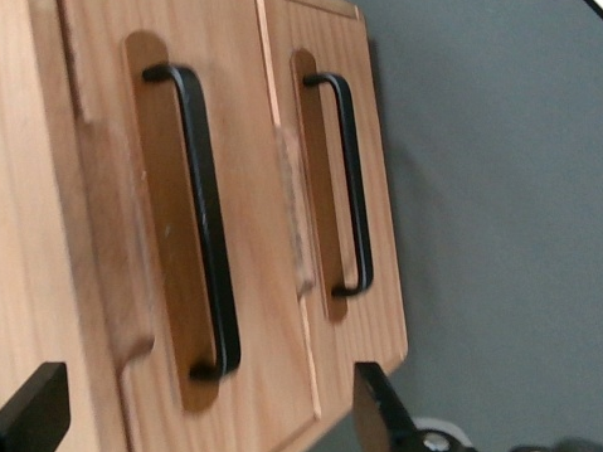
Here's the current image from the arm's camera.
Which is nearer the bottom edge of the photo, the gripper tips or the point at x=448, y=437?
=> The point at x=448, y=437.
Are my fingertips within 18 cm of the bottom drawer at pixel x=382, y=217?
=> No.
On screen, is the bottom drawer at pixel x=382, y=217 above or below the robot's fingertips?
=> Above.
